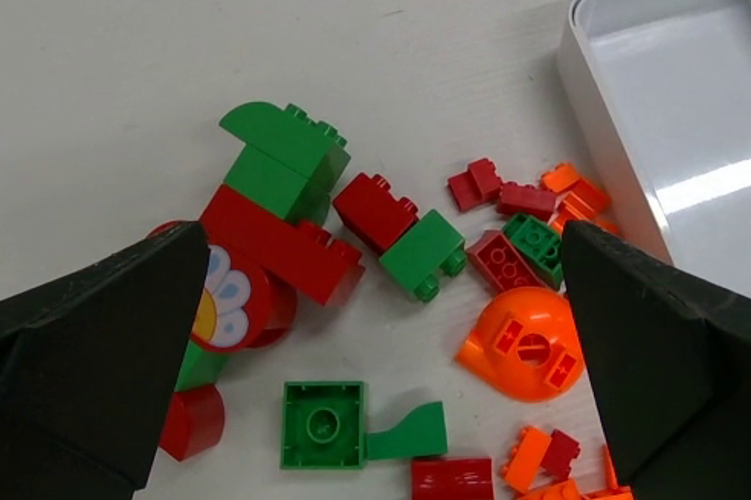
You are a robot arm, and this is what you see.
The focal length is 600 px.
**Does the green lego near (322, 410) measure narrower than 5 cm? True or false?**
true

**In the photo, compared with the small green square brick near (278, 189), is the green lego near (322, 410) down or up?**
down

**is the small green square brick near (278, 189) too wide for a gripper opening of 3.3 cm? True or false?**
false

